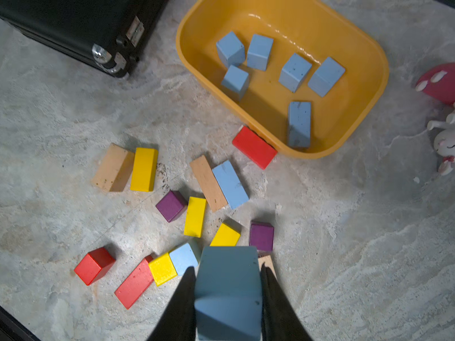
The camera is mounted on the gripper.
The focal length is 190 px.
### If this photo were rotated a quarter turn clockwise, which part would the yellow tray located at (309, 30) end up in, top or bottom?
bottom

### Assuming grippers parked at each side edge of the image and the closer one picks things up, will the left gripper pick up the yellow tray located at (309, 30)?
no

